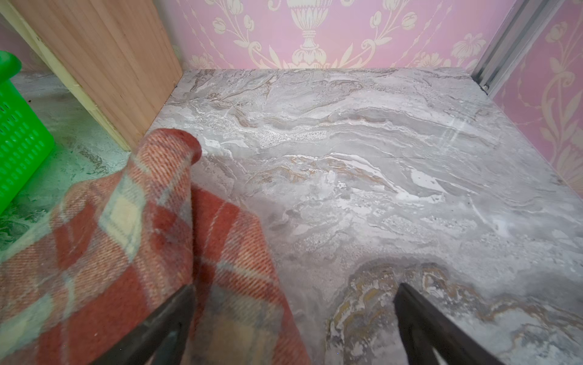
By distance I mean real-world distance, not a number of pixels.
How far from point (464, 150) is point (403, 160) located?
0.261 feet

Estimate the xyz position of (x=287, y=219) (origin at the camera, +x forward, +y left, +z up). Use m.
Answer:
(0.201, 0.004, -0.037)

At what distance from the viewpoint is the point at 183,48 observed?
1.278 ft

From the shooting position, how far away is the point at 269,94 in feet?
1.118

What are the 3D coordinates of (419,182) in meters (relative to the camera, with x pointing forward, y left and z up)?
(0.222, -0.139, -0.003)

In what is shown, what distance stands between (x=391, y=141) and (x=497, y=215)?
0.123 m

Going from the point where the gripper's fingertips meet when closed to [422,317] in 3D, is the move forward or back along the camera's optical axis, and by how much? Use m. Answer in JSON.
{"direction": "back", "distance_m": 0.020}

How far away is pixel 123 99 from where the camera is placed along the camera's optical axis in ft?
0.823

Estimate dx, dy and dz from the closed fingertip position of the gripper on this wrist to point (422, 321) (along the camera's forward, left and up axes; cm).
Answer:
(-2.0, -4.8, 0.2)

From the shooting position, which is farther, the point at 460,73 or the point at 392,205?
the point at 460,73

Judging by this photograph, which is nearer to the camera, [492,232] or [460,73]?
[492,232]

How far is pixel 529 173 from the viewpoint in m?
0.223

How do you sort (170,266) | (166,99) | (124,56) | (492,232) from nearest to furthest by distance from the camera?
(170,266) < (492,232) < (124,56) < (166,99)

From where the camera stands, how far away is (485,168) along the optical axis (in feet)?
0.751

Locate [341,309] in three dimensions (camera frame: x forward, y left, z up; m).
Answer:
(0.154, -0.037, -0.091)

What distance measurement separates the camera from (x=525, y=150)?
243mm

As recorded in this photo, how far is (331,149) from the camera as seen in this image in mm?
256

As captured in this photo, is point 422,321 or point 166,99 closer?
point 422,321

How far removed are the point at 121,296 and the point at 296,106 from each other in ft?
0.928

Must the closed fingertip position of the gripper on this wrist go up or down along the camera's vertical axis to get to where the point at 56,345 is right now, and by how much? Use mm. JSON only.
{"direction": "down", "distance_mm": 29}

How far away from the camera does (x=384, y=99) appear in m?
0.318

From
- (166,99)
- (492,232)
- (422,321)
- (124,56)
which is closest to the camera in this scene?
(422,321)

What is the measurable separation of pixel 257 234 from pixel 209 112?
248 mm

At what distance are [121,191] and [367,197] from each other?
20.6 centimetres

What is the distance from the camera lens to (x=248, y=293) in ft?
0.369

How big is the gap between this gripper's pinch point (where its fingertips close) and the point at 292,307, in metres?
0.073

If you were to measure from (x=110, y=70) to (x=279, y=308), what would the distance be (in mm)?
299
